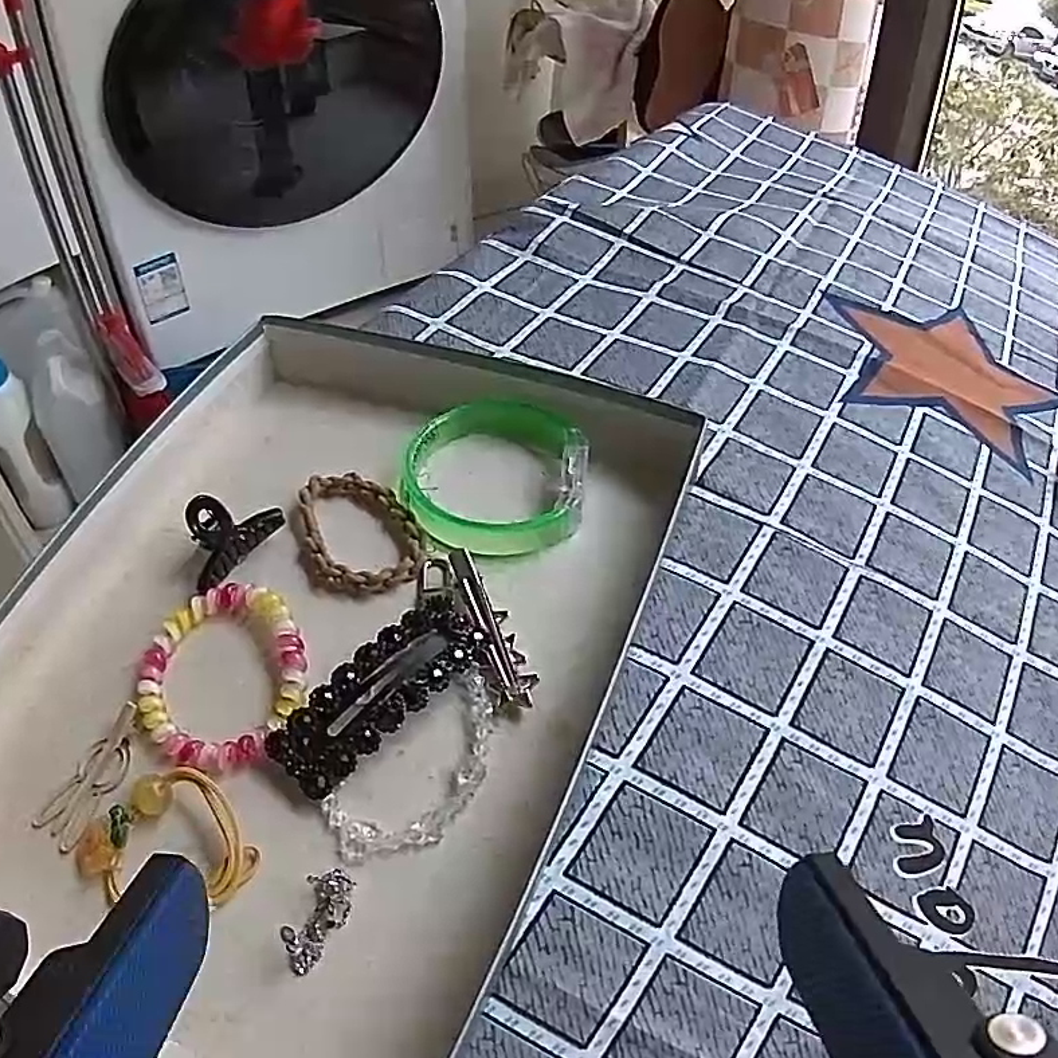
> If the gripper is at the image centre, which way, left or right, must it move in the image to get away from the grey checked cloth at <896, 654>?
Left
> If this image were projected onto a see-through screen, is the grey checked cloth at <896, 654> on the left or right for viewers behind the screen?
Left
